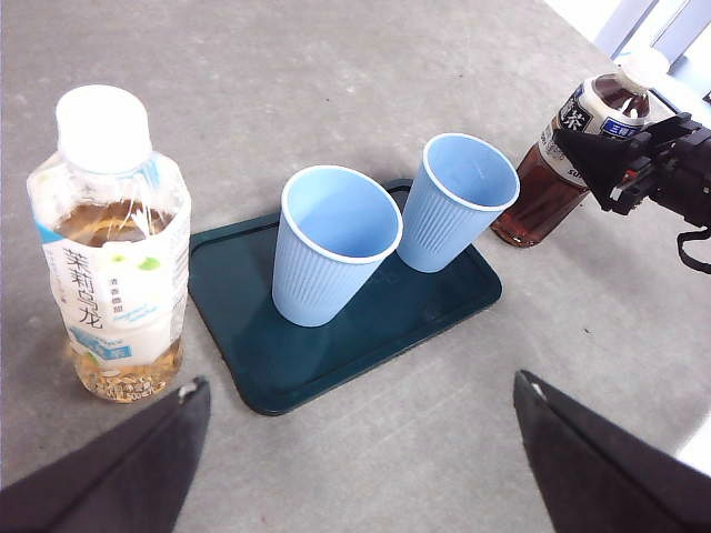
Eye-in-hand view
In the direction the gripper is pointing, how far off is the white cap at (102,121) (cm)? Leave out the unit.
9.4

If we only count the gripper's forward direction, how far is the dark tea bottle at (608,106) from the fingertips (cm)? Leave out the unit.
33.1

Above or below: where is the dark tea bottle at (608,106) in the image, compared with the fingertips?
above

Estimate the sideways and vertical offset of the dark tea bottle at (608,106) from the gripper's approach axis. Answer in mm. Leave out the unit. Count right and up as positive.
(+199, +49)

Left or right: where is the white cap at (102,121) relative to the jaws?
left

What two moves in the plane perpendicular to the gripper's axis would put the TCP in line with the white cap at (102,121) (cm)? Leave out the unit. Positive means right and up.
(-10.0, +5.5)

